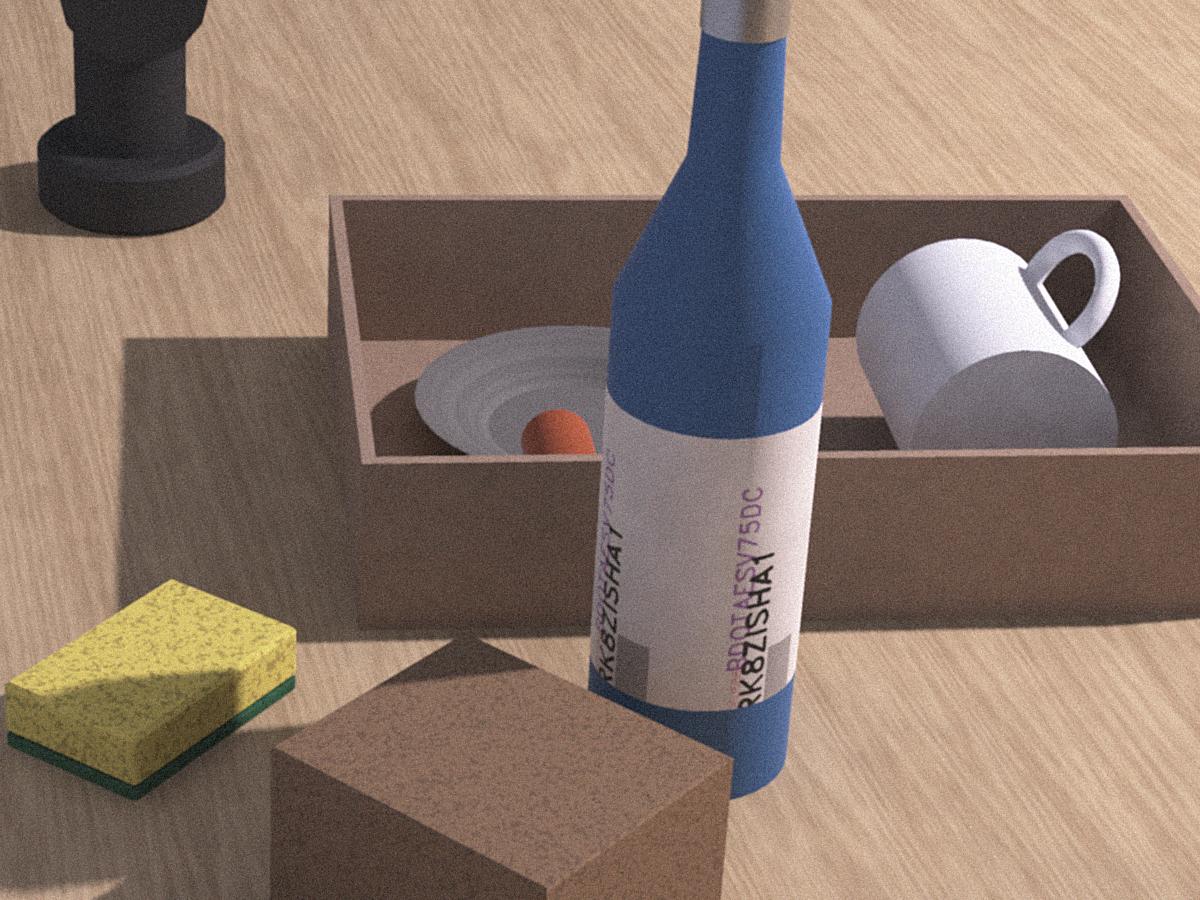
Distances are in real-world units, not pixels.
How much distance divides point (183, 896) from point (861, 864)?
238mm

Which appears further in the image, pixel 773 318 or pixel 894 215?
pixel 894 215

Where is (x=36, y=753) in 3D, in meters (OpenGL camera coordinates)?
(-0.205, -0.110, -1.080)

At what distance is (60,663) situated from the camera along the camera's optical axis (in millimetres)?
1089

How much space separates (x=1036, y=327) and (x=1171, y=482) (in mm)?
96

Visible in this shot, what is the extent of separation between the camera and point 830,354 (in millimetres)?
1411

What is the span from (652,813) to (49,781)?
243mm

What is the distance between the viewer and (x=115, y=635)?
1.108m

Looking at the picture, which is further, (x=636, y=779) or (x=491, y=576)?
(x=491, y=576)

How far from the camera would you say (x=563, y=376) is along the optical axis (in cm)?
136.0

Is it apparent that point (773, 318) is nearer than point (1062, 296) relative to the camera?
Yes

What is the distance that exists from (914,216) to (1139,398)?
0.445 ft

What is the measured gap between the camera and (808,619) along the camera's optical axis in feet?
3.929

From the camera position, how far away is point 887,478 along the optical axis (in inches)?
46.10

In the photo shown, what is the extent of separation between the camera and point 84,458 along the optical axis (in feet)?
4.218

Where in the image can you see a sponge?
(150, 689)

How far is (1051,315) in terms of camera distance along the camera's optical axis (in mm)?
1269

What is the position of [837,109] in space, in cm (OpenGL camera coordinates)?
(13.6, 19.5, -170.3)
